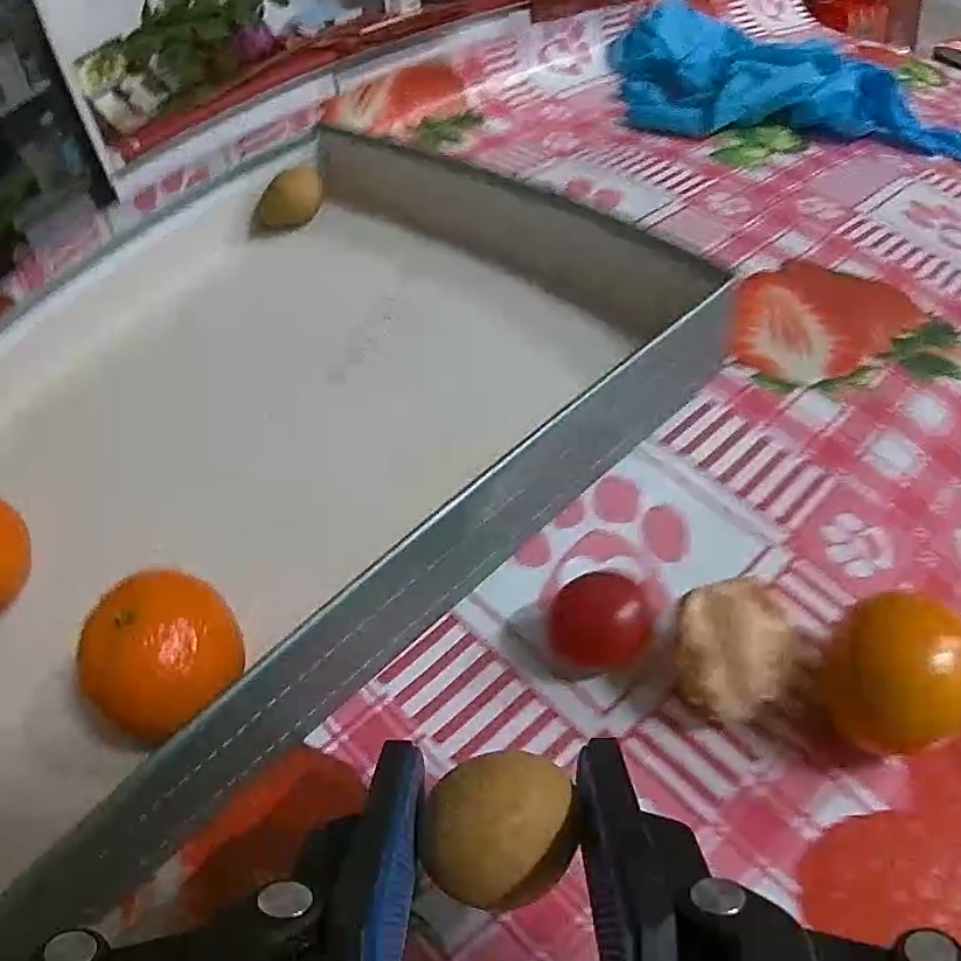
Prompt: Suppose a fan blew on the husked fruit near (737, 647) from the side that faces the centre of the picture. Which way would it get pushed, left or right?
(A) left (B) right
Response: B

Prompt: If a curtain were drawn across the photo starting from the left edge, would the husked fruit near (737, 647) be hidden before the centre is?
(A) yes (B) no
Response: B

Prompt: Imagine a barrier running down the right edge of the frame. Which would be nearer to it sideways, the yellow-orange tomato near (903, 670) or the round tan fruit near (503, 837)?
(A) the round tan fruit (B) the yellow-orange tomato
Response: B

